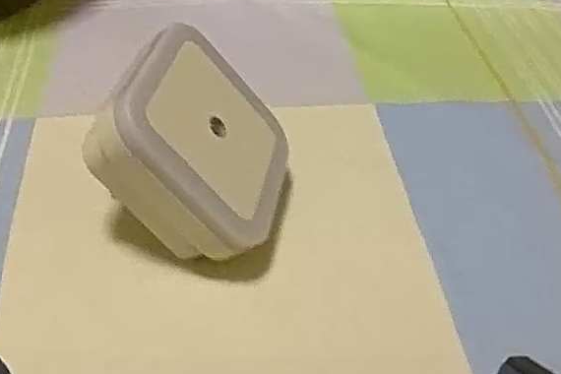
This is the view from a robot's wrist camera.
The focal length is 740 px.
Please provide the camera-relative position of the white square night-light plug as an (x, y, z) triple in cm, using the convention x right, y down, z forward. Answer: (-2.2, -1.1, 21.6)
